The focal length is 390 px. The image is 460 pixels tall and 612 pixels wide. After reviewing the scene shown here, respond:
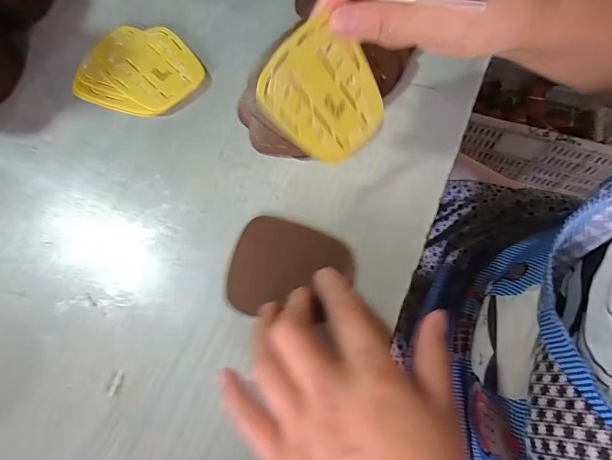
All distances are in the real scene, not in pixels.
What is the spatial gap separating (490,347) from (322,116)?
211mm

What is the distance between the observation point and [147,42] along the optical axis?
1.148 feet

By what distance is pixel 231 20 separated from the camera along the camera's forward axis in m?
0.370

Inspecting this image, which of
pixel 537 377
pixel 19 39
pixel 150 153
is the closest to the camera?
pixel 537 377

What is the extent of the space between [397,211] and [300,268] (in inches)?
3.26

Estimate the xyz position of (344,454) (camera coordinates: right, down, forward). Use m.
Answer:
(0.018, 0.107, 0.185)

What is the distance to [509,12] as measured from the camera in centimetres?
21.3

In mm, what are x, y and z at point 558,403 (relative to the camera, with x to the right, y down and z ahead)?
(134, 92, 205)

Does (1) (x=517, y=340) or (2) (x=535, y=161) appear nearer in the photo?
(1) (x=517, y=340)

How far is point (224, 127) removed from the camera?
321 mm

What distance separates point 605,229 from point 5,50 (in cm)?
47.1

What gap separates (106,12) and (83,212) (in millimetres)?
212

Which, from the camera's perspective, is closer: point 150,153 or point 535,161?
point 150,153

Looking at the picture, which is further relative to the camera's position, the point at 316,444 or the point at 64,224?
the point at 64,224

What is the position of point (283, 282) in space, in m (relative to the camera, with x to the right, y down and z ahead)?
(-0.016, 0.037, 0.271)

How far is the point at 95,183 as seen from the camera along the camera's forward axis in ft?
1.012

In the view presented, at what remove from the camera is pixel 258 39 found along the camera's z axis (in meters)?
0.363

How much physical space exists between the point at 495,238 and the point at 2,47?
52.0cm

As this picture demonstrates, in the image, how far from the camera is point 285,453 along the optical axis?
0.646 ft

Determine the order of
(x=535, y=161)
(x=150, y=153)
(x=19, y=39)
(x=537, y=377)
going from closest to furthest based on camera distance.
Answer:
(x=537, y=377)
(x=150, y=153)
(x=19, y=39)
(x=535, y=161)

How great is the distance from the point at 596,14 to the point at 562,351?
0.675ft

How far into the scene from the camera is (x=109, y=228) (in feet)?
0.954

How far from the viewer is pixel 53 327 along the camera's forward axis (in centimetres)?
26.2
